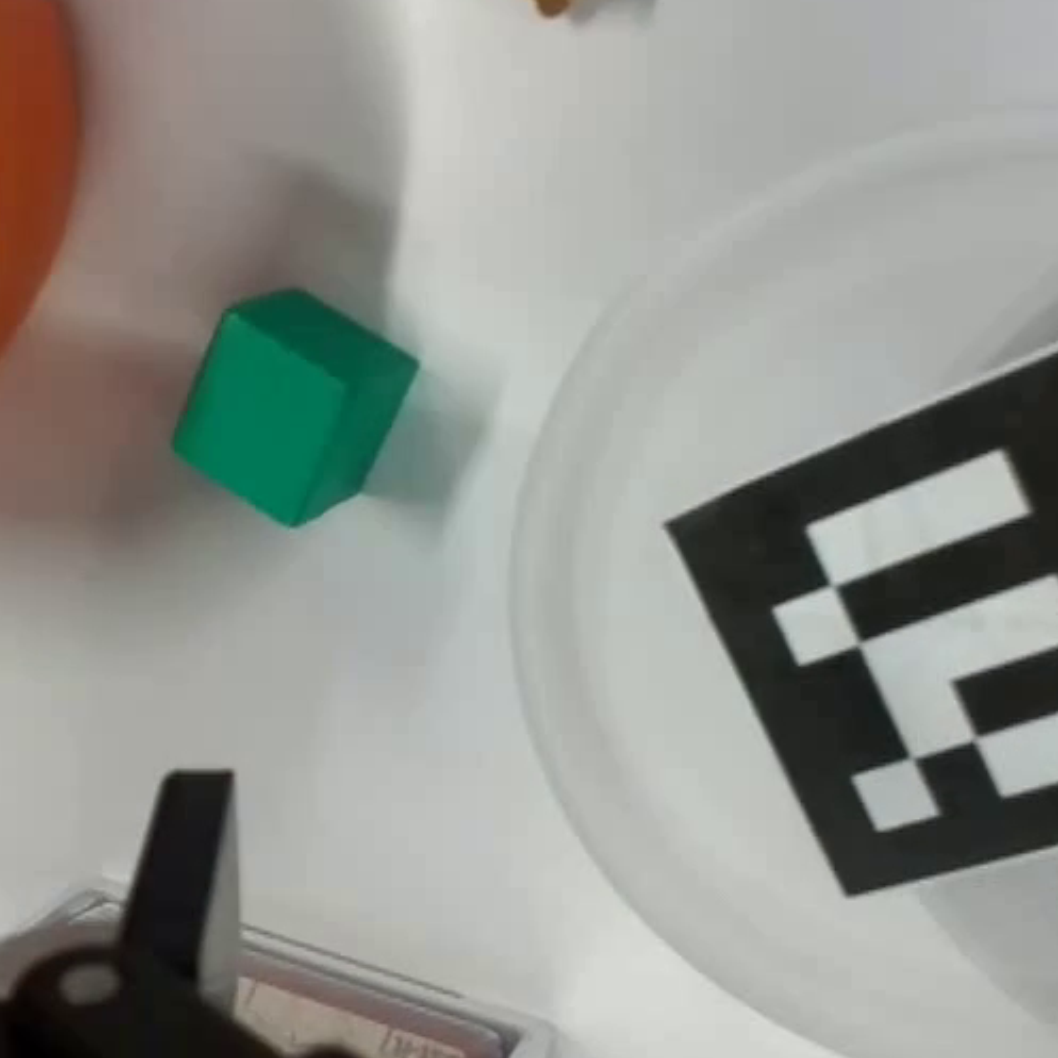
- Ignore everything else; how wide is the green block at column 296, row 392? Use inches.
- approximately 1.5 in
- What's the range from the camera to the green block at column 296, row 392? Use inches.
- approximately 10.7 in
